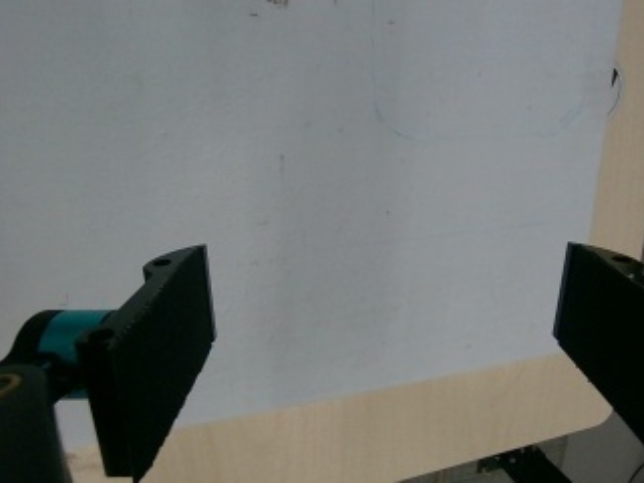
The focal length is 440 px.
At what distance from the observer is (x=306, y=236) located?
294mm

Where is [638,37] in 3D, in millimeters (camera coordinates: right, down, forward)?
(256, -165, 341)

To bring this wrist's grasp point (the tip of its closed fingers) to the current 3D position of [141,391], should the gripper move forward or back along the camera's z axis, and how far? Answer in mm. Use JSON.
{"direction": "back", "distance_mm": 42}

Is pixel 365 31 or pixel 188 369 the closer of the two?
pixel 188 369

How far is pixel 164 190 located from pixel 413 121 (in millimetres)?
166

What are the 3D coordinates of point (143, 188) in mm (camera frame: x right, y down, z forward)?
(-105, -31, 261)

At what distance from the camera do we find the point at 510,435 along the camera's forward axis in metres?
0.422

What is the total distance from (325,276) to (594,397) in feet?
1.122

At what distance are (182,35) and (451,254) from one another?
23.1cm

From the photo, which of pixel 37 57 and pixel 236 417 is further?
pixel 236 417

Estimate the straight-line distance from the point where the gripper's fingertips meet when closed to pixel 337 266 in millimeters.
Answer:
193

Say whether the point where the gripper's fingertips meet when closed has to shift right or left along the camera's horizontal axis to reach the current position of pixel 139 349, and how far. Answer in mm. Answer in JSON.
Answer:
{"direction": "left", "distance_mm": 42}

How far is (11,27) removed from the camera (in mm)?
227

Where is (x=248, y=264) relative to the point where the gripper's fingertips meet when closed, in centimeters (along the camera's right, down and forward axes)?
(-6.1, 0.9, 17.7)

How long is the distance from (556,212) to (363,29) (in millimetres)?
209

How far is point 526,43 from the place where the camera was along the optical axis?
301mm

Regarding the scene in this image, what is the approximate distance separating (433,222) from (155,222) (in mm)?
188

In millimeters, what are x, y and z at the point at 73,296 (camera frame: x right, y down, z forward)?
(-149, 33, 266)

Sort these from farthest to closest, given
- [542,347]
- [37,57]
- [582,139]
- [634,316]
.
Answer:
[542,347] → [582,139] → [37,57] → [634,316]

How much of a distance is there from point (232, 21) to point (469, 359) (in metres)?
0.303

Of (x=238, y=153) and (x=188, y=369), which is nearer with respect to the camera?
(x=188, y=369)

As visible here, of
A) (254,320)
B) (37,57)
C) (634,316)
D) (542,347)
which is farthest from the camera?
(542,347)

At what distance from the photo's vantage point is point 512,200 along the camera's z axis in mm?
329

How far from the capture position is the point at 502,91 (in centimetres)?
30.4

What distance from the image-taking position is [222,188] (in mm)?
272

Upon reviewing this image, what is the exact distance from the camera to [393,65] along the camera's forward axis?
0.920 feet

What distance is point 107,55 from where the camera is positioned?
240 mm
